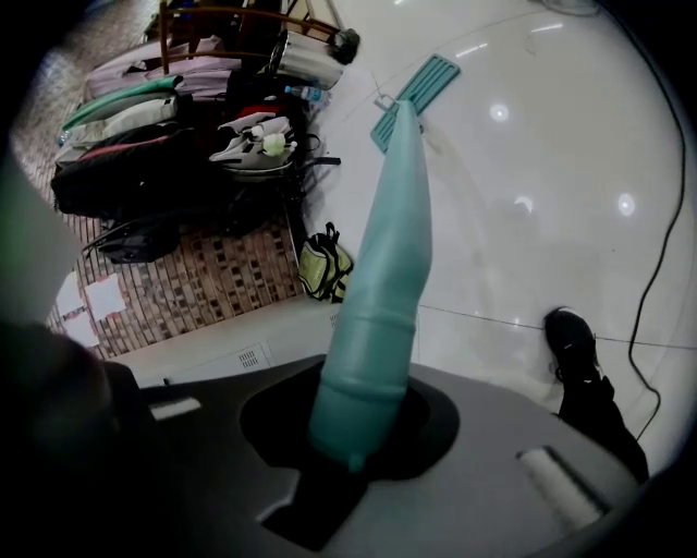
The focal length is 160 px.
Q: Distance from camera: which is greater, the surface at (355, 214) or the surface at (314, 247)?
A: the surface at (314, 247)
Q: Distance from camera: which is greater, the surface at (248, 304) or the surface at (438, 323)?
A: the surface at (248, 304)
Q: Distance from camera: which is greater, the surface at (323, 280) or the surface at (316, 230)?
A: the surface at (316, 230)
Q: Report the point-to-point distance between the surface at (355, 214) and the surface at (316, 230).
A: about 35.4 cm
Q: Measure how far the surface at (314, 247) and the surface at (248, 304) are from each other.
A: about 53.5 cm
Q: Range to the surface at (231, 254)?
A: about 82.4 cm
